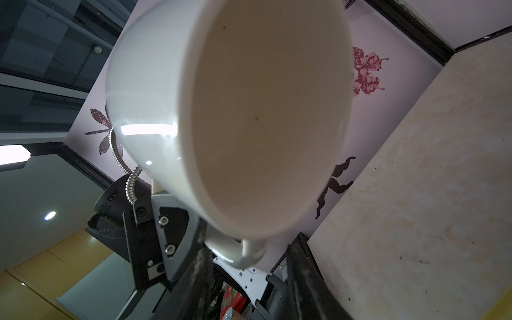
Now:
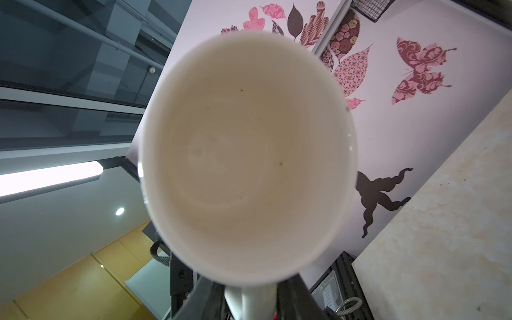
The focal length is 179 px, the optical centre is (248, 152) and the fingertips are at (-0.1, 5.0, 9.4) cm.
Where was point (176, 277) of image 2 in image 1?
[137, 247]
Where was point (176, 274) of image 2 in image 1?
[136, 243]
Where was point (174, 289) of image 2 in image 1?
[136, 259]
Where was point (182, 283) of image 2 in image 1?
[144, 253]
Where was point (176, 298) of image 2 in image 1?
[139, 268]
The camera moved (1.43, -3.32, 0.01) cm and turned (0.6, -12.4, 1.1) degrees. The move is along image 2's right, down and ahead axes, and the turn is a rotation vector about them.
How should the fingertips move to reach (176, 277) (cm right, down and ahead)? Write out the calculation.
Same point in image 1: (137, 247)
Lens distortion: small
With the camera's turn undone = (137, 247) rotated by (-0.6, 12.4, -1.1) degrees = (186, 241)
Parallax in y = 241 − 277 = -36 px
Pixels from centre = 241 − 152 = 89 px
Depth = (focal length × move down − pixels from centre × move ahead) ÷ parallax = (179 × (-3.32) − 89 × 0.01) ÷ (-36) = (-594.28 − 0.89) ÷ (-36) = -595.17 ÷ (-36) = 16.5 cm
Right of the camera ≈ -6.6 cm
Down from the camera ≈ 10.8 cm
Offset = (right, down, depth) − fingertips = (-6.6, 10.8, 16.5) − (-0.1, 5.0, 9.4) = (-6.5, 5.8, 7.1) cm
Between the fingers? no
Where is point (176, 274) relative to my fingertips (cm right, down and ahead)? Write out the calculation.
Same point in image 1: (136, 243)
Lens distortion: small
With the camera's turn undone = (136, 243) rotated by (-0.6, 12.4, -1.1) degrees = (185, 238)
Parallax in y = 238 − 274 = -36 px
Pixels from centre = 238 − 152 = 86 px
Depth = (focal length × move down − pixels from centre × move ahead) ÷ parallax = (179 × (-3.32) − 86 × 0.01) ÷ (-36) = (-594.28 − 0.86) ÷ (-36) = -595.14 ÷ (-36) = 16.5 cm
Right of the camera ≈ -6.6 cm
Down from the camera ≈ 10.6 cm
Offset = (right, down, depth) − fingertips = (-6.6, 10.6, 16.5) − (-0.1, 5.0, 9.4) = (-6.5, 5.6, 7.1) cm
Between the fingers? no
